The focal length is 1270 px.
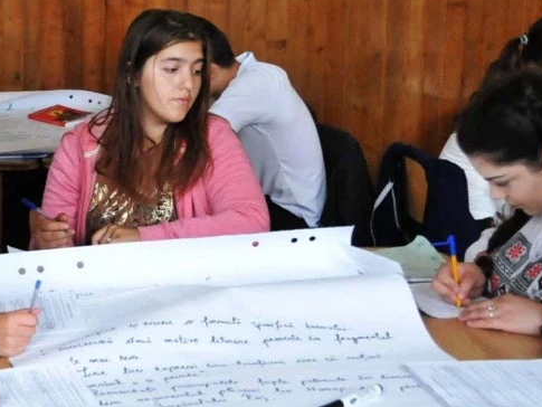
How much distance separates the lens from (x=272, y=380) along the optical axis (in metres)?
1.84

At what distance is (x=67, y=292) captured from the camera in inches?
87.9

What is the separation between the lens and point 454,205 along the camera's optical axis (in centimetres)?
305

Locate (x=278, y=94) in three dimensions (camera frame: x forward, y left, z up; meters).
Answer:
(3.73, -0.02, 0.32)

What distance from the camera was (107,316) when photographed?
2.09m

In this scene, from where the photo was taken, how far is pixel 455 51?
16.1ft

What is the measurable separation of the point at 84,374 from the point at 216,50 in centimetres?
205

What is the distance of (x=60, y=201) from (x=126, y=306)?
765mm

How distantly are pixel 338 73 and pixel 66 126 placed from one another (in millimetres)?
1280

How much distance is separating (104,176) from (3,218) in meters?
1.06

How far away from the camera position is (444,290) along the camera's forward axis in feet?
7.72

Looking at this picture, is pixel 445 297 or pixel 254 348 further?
pixel 445 297

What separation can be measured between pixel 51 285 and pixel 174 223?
524 mm

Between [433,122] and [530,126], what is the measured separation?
9.04 ft

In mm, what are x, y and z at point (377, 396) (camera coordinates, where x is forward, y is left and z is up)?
(1747, -146, -265)

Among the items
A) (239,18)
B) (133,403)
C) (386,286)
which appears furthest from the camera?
(239,18)

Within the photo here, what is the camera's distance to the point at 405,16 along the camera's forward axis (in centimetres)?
484

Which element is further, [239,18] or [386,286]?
[239,18]

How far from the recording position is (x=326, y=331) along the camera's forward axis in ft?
6.74

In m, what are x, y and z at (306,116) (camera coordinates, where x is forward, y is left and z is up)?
(3.80, -0.11, 0.26)

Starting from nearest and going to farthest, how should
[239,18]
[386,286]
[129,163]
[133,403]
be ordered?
[133,403], [386,286], [129,163], [239,18]

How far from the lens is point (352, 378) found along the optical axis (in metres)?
1.86
